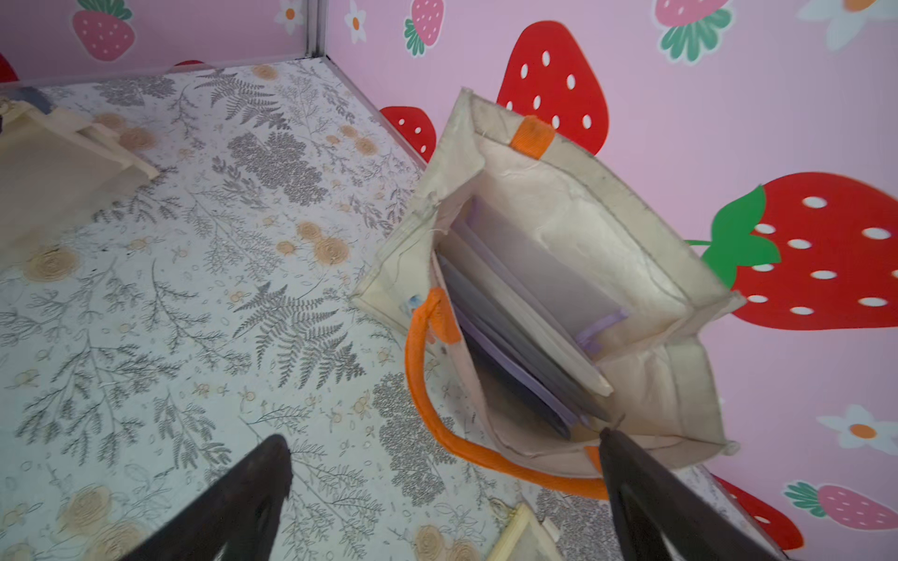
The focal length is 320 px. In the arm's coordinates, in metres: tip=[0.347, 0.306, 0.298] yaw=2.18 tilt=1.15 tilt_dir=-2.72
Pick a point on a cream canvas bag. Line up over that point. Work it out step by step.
Cream canvas bag: at (646, 272)
Spot straight below the gripper: (336, 505)
Gap right in the image ≈ 0.247 m
Gap up in the image ≈ 0.180 m
Image right, in the arm's axes = (cos(yaw), sin(yaw)) = (cos(2.18), sin(2.18)) = (-0.572, 0.820)
Image up, in the arm's axes = (-sin(yaw), cos(yaw)) = (-0.820, -0.572)
Move = gap right * image right + gap up * image up = 0.247 * (-0.572, 0.820) + 0.180 * (-0.820, -0.572) = (-0.289, 0.100) m
Goal = tip + move = (0.347, 0.306) + (-0.289, 0.100) = (0.058, 0.406) m
Length of the move = sqrt((-0.289)^2 + 0.100^2) = 0.306 m
Lined up to begin with (within 0.02 m)? 0.306 >= 0.02, so no
